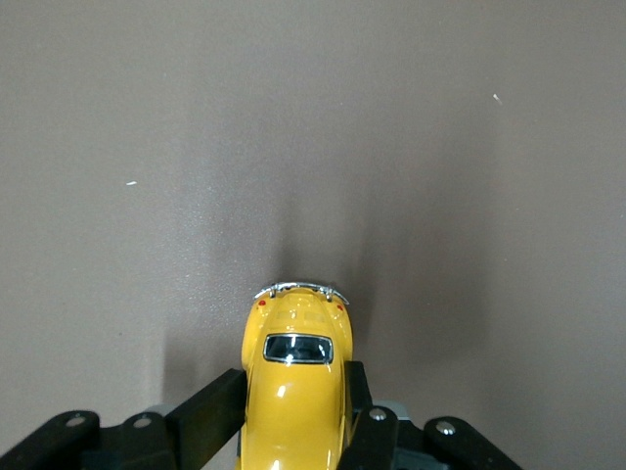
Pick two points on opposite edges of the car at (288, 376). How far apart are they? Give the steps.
Actual size ≈ 3.7 cm
Endpoints: (247, 374), (344, 379)
Apparent size = √((344 - 247)² + (379 - 374)²) = 97 px
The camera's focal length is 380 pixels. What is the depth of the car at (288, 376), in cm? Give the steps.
Distance from the camera = focal length · actual size / apparent size = 380 · 3.7 / 97 = 14.5 cm
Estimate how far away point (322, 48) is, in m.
0.18
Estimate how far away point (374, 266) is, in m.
0.18
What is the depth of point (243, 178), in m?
0.18
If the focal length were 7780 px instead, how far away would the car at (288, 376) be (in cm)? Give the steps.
Distance from the camera = focal length · actual size / apparent size = 7780 · 3.7 / 97 = 296.8 cm
